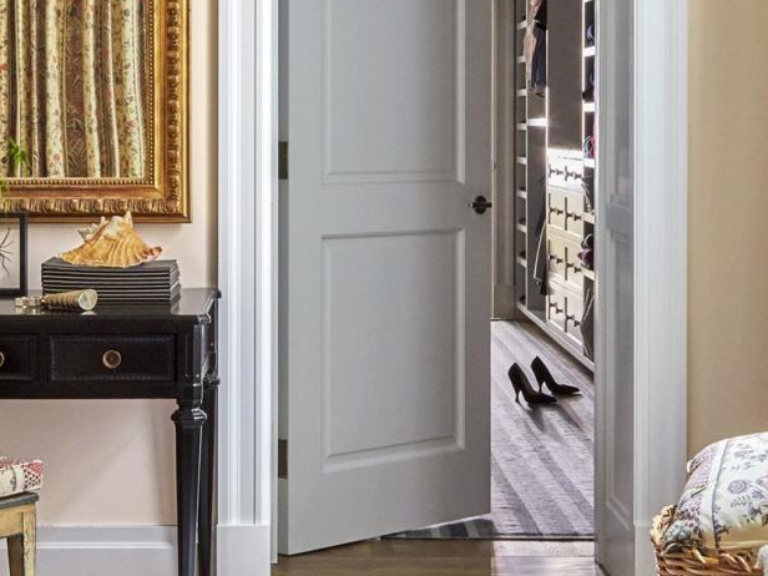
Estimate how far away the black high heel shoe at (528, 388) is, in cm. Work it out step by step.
Opposite edges: (510, 365), (554, 405)
Physical size parallel to the image plane ≈ 26.6 cm
Apparent size = √((554 - 510)² + (405 - 365)²) = 59 px
Focal length ≈ 1430 px
Distance = focal length × physical size / apparent size = 1430 × 26.6 / 59 = 644.7 cm
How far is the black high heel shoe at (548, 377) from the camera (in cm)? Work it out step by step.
Opposite edges: (531, 361), (578, 398)
Physical size parallel to the image plane ≈ 27.4 cm
Apparent size = √((578 - 531)² + (398 - 361)²) = 60 px
Distance = focal length × physical size / apparent size = 1430 × 27.4 / 60 = 653.0 cm
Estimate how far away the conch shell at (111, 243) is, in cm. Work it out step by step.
Opposite edges: (61, 260), (161, 251)
Physical size parallel to the image plane ≈ 22.7 cm
Apparent size = √((161 - 61)² + (260 - 251)²) = 100 px
Distance = focal length × physical size / apparent size = 1430 × 22.7 / 100 = 324.6 cm
